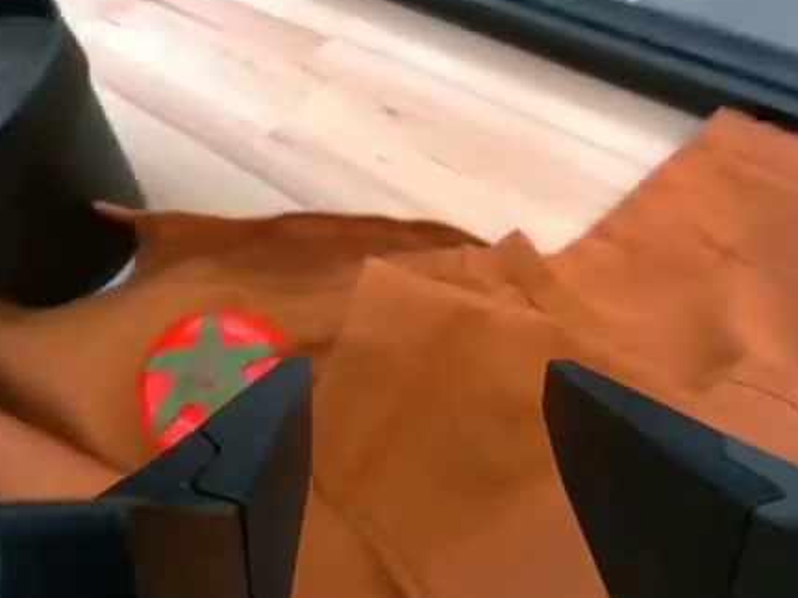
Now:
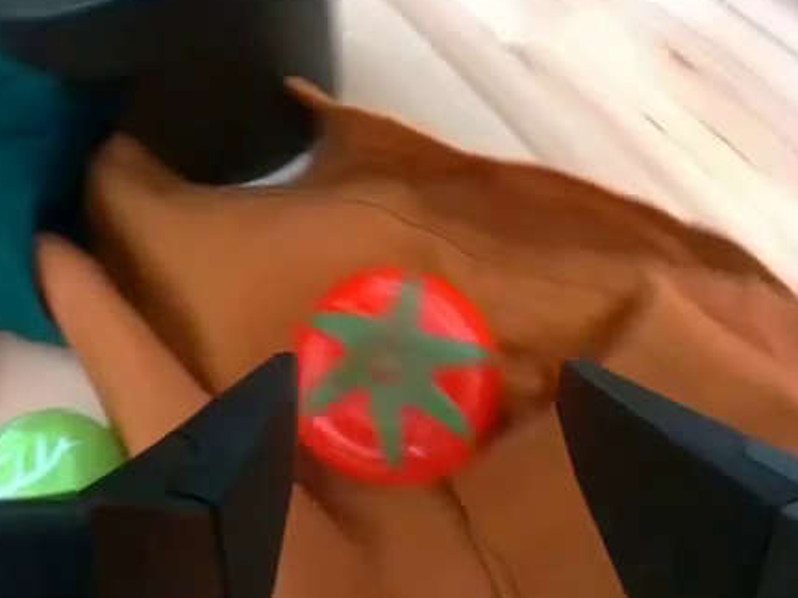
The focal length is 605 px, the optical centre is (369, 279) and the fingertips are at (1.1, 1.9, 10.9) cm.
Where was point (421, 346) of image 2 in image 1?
[227, 355]
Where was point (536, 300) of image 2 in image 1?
[324, 307]
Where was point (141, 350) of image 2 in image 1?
[26, 443]
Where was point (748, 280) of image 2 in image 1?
[462, 246]
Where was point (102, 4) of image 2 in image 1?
out of view
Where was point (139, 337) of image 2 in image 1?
[22, 436]
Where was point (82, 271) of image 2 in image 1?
out of view
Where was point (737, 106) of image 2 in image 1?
[438, 133]
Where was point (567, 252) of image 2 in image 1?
[340, 267]
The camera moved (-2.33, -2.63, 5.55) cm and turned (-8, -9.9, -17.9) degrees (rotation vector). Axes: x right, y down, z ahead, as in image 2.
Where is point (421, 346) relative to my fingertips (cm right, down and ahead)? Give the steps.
Same point in image 1: (227, 355)
Lens distortion: small
Corrected for the turn = (227, 355) rotated by (8, 9.9, 17.9) degrees = (330, 241)
Shift in y = 241 - 346 = -105 px
Pixels from centre = 241 - 279 = -38 px
Depth = (focal length * move down - pixels from centre * move ahead) / shift = (605 * (-2.63) - (-38) * 5.55) / (-105) = (-1591.15 - (-210.9)) / (-105) = -1380.25 / (-105) = 13.1 cm
Right of the camera = (x - centre x) * depth / focal length = (421 - 369) * 13.1 / 605 = 1.1 cm
Down from the camera = (y - centre y) * depth / focal length = (346 - 279) * 13.1 / 605 = 1.5 cm
Offset = (right, down, depth) - fingertips = (1.1, 1.5, 13.1) - (1.1, 1.9, 10.9) = (0.0, -0.4, 2.2) cm
Is that point where the fingertips would close? no
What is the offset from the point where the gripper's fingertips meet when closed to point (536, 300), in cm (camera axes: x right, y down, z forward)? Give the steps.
Same point in image 1: (324, 307)
Lens distortion: small
Corrected for the turn = (324, 307) rotated by (8, 9.9, 17.9) degrees = (434, 225)
Shift in x = 434 - 536 = -102 px
Pixels from centre = 434 - 369 = 65 px
Depth = (focal length * move right - pixels from centre * move ahead) / shift = (605 * (-2.33) - 65 * 5.55) / (-102) = (-1409.65 - 360.75) / (-102) = -1770.4 / (-102) = 17.4 cm
Right of the camera = (x - centre x) * depth / focal length = (536 - 369) * 17.4 / 605 = 4.8 cm
Down from the camera = (y - centre y) * depth / focal length = (300 - 279) * 17.4 / 605 = 0.6 cm
Offset = (right, down, depth) - fingertips = (4.8, 0.6, 17.4) - (1.1, 1.9, 10.9) = (3.7, -1.3, 6.5) cm
Is that point where the fingertips would close? no
